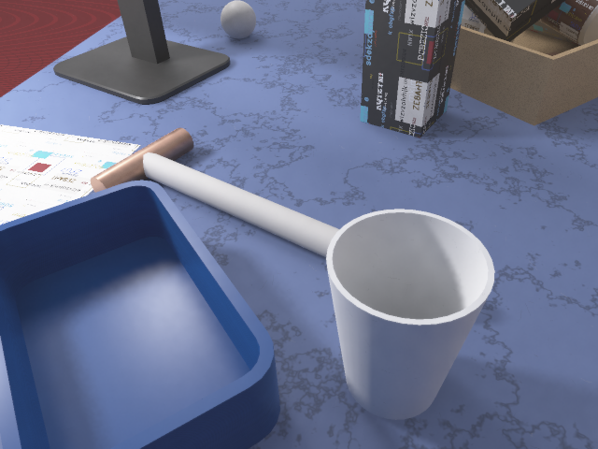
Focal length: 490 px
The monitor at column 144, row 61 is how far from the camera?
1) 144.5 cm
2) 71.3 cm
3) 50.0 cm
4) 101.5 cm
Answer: 2) 71.3 cm
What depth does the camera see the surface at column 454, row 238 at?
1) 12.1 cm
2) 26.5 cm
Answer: 2) 26.5 cm
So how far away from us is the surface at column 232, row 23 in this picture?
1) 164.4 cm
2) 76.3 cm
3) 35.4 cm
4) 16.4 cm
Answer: 2) 76.3 cm
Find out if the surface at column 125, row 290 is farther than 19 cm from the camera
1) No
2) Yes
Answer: 2) Yes
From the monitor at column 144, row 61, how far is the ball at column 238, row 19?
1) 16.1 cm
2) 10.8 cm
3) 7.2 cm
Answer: 1) 16.1 cm
